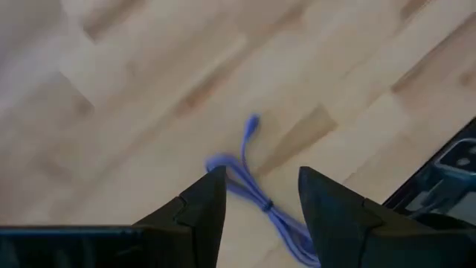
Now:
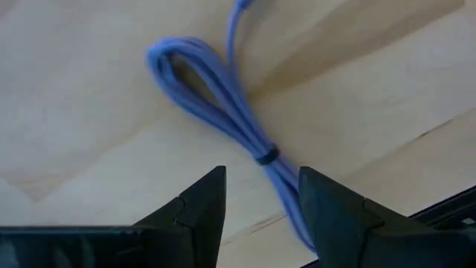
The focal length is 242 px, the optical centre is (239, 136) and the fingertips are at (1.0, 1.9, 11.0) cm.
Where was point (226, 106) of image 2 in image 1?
[242, 181]
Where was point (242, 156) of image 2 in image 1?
[253, 209]
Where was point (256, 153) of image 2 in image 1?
[262, 205]
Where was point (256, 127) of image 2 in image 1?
[259, 190]
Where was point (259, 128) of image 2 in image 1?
[261, 190]
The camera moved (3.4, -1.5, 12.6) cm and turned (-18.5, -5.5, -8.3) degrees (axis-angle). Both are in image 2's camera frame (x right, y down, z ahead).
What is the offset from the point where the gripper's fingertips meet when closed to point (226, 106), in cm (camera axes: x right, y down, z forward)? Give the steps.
In image 1: (242, 181)
Lens distortion: small
Without the rotation = (242, 181) rotated by (18.5, 5.5, 8.3) degrees = (265, 104)
Disparity in x = 265 − 226 = 39 px
Pixels from centre = 265 − 239 = 26 px
Depth = (focal length × move right − pixels from centre × move ahead) ÷ disparity = (242 × 3.4 − 26 × 12.6) ÷ 39 = (822.8 − 327.6) ÷ 39 = 495.2 ÷ 39 = 12.7 cm
Right of the camera = (x − centre x) × depth ÷ focal length = (226 − 239) × 12.7 ÷ 242 = -0.7 cm
Down from the camera = (y − centre y) × depth ÷ focal length = (106 − 136) × 12.7 ÷ 242 = -1.6 cm
From the fingertips = (right, down, depth) − fingertips = (-0.7, -1.6, 12.7) − (1.0, 1.9, 11.0) = (-1.7, -3.5, 1.7) cm
Would closing now pinch that exact spot? no
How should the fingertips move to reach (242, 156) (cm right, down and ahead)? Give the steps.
In image 1: (253, 209)
Lens distortion: small
Without the rotation = (253, 209) rotated by (18.5, 5.5, 8.3) degrees = (271, 132)
Disparity in x = 271 − 242 = 29 px
Pixels from centre = 271 − 239 = 32 px
Depth = (focal length × move right − pixels from centre × move ahead) ÷ disparity = (242 × 3.4 − 32 × 12.6) ÷ 29 = (822.8 − 403.2) ÷ 29 = 419.6 ÷ 29 = 14.5 cm
Right of the camera = (x − centre x) × depth ÷ focal length = (242 − 239) × 14.5 ÷ 242 = 0.2 cm
Down from the camera = (y − centre y) × depth ÷ focal length = (156 − 136) × 14.5 ÷ 242 = 1.2 cm
From the fingertips = (right, down, depth) − fingertips = (0.2, 1.2, 14.5) − (1.0, 1.9, 11.0) = (-0.8, -0.7, 3.5) cm
Would closing now pinch that exact spot? no
